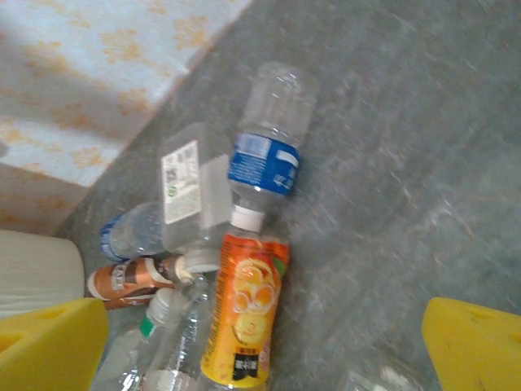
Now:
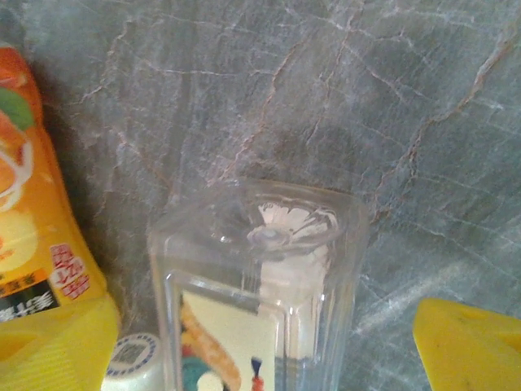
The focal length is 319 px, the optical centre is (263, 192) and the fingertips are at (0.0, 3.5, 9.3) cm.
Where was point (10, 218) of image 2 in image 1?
[261, 319]
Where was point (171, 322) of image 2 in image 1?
out of view
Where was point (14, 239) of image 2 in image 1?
[258, 328]
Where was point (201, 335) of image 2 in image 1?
out of view
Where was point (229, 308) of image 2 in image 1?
out of view
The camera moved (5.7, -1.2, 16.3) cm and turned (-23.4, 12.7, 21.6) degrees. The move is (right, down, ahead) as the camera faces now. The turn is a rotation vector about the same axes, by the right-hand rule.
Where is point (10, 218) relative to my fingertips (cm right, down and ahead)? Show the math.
Same point in image 1: (261, 319)
Lens distortion: small
With the camera's turn undone = (261, 319) rotated by (23.4, -12.7, -21.6) degrees = (213, 191)
Shift in x = 213 - 10 = 203 px
Pixels from centre = 213 - 263 = -50 px
Depth = (focal length * move right - pixels from centre * move ahead) / shift = (319 * 5.7 - (-50) * 16.3) / 203 = (1818.3 - (-815)) / 203 = 2633.3 / 203 = 13.0 cm
Right of the camera = (x - centre x) * depth / focal length = (10 - 263) * 13.0 / 319 = -10.3 cm
Down from the camera = (y - centre y) * depth / focal length = (218 - 192) * 13.0 / 319 = 1.1 cm
From the fingertips = (right, down, depth) - fingertips = (-10.3, 1.1, 13.0) - (0.0, 3.5, 9.3) = (-10.3, -2.4, 3.7) cm
Between the fingers? no
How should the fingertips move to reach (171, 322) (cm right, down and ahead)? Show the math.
Same point in image 1: out of view, so can't triangulate
Estimated depth ≈ 8.5 cm
Right of the camera = (x - centre x) * depth / focal length = (171 - 263) * 8.5 / 319 = -2.5 cm
Down from the camera = (y - centre y) * depth / focal length = (322 - 192) * 8.5 / 319 = 3.5 cm
From the fingertips = (right, down, depth) - fingertips = (-2.5, 3.5, 8.5) - (0.0, 3.5, 9.3) = (-2.5, 0.0, -0.8) cm
Between the fingers? maybe
